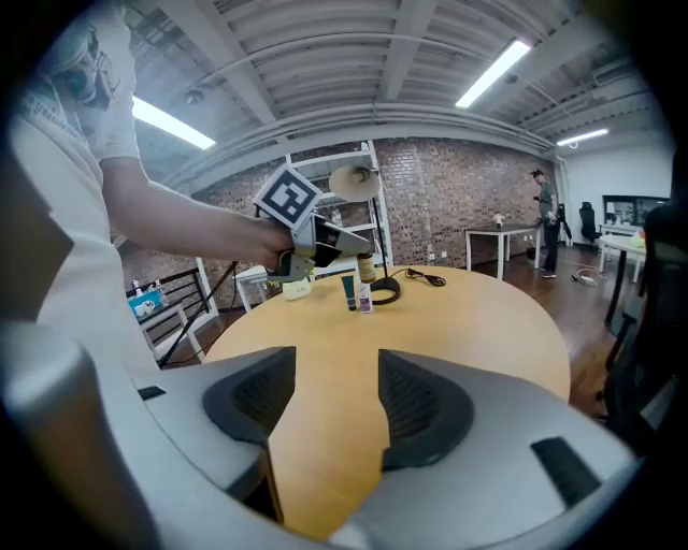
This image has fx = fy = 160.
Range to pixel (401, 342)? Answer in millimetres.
320 millimetres, roughly.

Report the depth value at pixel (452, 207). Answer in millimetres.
I'd say 2306 millimetres.

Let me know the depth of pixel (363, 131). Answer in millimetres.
The camera is 2076 millimetres from pixel (363, 131).

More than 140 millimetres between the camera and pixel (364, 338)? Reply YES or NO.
YES.

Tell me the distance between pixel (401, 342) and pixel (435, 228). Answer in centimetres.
Around 265 centimetres, point to point.

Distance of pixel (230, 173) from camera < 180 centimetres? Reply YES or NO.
NO.

